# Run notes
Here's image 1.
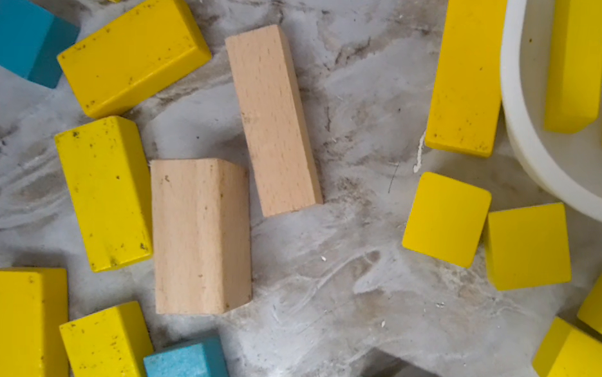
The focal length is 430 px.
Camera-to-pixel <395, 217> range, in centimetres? Around 19.6 cm.
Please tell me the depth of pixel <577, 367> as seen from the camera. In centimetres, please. Its depth is about 14.5 cm.
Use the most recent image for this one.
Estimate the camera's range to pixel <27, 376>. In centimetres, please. Estimated at 22.9 cm.
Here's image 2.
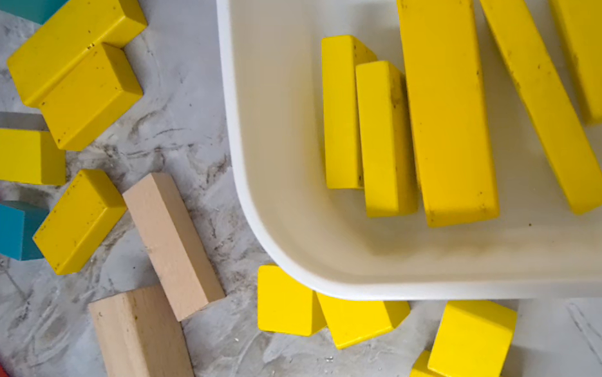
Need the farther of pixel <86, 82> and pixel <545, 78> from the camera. I'd go with pixel <86, 82>.
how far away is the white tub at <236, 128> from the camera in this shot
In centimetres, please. The depth is 17.4 cm.
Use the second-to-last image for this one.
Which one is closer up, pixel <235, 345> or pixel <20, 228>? Pretty sure it's pixel <235, 345>.
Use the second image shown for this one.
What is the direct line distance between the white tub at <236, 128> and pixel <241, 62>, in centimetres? The distance is about 2.3 cm.
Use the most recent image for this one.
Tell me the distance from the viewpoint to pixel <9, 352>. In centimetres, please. 35.1 cm from the camera.
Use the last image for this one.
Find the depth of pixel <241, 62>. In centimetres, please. That's 17.8 cm.
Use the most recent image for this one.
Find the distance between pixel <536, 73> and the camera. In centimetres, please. Somewhere near 15.0 cm.
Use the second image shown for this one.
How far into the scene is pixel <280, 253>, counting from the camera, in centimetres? I'd say 16.5 cm.
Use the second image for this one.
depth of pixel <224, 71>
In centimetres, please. Close to 17.7 cm.
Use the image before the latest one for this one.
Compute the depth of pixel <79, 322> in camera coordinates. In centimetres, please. It's 22.3 cm away.
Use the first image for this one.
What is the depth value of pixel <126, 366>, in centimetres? I'd say 21.5 cm.
